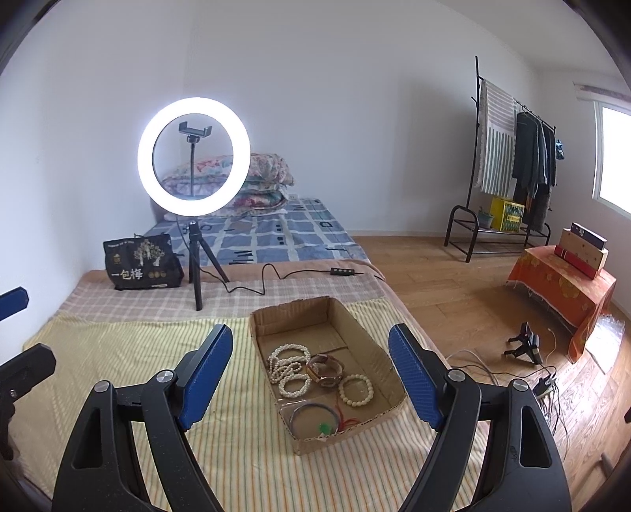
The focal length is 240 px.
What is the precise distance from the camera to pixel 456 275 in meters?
1.38

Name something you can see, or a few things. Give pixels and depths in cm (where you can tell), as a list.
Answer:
- bead bracelet (355,390)
- box (264,338): 43.6 cm
- bangle (313,420)
- watch (327,370): 37.4 cm

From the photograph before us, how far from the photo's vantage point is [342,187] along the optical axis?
175.4 centimetres

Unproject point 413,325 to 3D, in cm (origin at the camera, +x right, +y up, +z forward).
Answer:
(22.5, -14.0, 48.3)

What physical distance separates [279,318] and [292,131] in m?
1.49

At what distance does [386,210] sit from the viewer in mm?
1884

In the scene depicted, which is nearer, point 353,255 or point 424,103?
point 353,255

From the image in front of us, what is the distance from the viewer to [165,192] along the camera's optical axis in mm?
448

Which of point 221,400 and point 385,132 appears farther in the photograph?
point 385,132

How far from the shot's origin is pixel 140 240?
0.52 meters

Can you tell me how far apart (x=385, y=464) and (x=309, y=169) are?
1718 mm

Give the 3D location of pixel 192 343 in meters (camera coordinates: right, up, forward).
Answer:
(-0.228, -0.157, 0.411)

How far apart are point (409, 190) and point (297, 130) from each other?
101.1cm

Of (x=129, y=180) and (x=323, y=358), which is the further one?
(x=129, y=180)

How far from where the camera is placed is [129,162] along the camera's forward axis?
0.81 meters

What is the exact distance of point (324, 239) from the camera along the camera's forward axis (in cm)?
98.3

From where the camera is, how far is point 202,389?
75 mm

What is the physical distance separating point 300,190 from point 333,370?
152.1 cm
